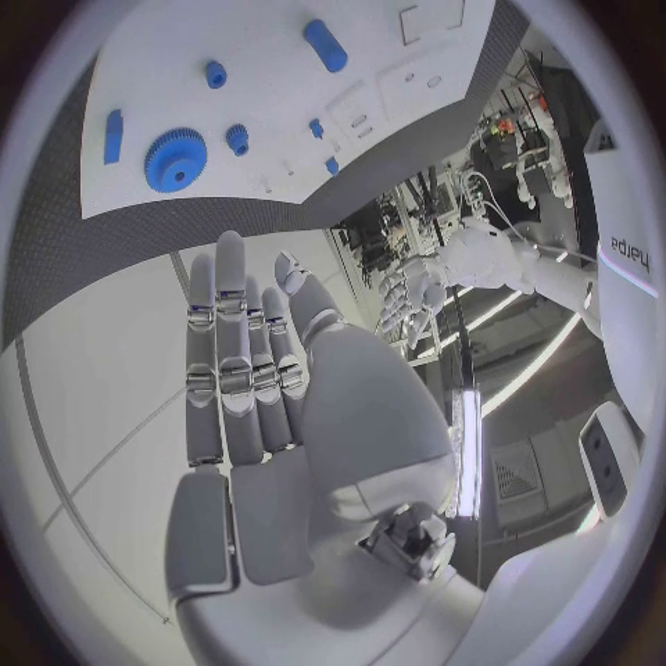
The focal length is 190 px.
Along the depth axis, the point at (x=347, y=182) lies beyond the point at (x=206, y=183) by 24.0 centimeters.
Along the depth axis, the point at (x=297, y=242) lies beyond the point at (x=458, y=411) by 74.6 centimeters.
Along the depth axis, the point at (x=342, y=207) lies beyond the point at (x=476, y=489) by 21.9 centimeters.
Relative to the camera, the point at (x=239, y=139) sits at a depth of 14.0 centimeters.
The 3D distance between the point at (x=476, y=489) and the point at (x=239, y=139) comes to 79.2 centimeters.
